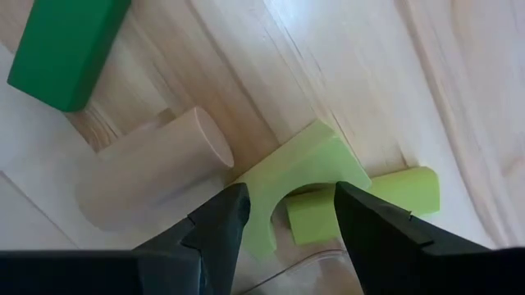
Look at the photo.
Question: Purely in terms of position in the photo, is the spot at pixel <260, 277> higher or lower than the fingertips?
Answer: Lower.

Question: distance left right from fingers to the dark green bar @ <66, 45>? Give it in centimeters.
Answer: Left 8.9 centimeters.

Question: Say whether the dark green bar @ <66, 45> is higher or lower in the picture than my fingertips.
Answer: Higher.

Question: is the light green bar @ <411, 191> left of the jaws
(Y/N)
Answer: N.

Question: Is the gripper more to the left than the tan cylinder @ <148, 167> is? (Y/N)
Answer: N.

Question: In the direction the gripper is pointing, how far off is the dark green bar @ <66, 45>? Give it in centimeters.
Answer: Approx. 1.4 centimeters.

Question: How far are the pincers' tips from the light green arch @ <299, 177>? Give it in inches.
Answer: Approx. 0.3 inches.

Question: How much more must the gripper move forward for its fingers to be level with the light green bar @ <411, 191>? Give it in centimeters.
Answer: Approx. 1.9 centimeters.

